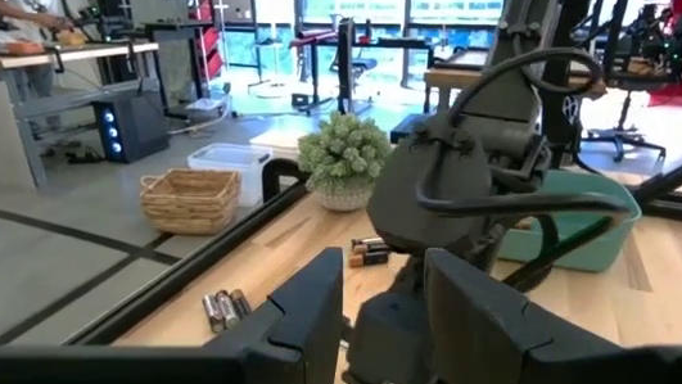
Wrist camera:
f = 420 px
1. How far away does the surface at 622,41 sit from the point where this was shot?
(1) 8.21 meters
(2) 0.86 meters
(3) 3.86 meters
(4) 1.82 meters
4
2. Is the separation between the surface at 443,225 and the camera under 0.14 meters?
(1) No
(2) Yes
1
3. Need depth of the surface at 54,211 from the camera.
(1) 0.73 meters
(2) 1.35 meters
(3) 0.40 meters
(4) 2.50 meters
4
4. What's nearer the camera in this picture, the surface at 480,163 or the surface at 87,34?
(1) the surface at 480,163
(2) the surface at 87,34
1
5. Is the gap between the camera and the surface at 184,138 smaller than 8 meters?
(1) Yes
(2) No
1
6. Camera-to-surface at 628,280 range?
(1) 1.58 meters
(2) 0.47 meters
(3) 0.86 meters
2
